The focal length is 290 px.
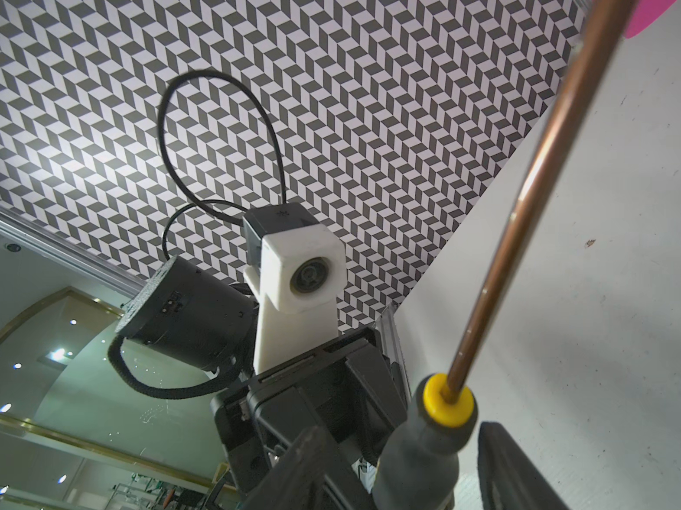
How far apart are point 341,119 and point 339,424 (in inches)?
20.48

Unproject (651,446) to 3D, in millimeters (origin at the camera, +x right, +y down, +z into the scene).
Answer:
(211, 122, 165)

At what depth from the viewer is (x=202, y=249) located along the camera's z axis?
25.29 inches

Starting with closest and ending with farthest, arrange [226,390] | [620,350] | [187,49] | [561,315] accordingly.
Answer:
[226,390] < [620,350] < [561,315] < [187,49]

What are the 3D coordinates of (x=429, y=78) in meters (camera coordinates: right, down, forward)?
(0.173, -0.313, 0.544)

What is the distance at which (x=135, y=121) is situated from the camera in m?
0.58

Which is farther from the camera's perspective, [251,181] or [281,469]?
[251,181]

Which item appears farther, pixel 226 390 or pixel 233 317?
pixel 233 317

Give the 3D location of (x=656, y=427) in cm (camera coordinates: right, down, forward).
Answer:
(21.8, 11.1, 16.8)

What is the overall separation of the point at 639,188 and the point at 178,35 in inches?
27.25

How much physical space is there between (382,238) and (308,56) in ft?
1.14

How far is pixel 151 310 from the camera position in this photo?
0.21m

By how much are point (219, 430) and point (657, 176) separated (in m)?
0.43

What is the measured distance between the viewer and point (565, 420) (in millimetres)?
221

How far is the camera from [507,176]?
20.17 inches

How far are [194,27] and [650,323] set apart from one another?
2.331 feet

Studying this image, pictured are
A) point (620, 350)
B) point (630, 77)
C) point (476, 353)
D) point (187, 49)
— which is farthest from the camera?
point (187, 49)

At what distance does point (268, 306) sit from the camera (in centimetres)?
15.8

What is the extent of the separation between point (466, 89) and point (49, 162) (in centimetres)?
78.0

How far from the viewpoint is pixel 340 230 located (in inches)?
25.19

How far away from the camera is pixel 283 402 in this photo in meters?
0.15

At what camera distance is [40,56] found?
55.3cm

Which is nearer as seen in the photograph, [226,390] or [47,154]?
[226,390]
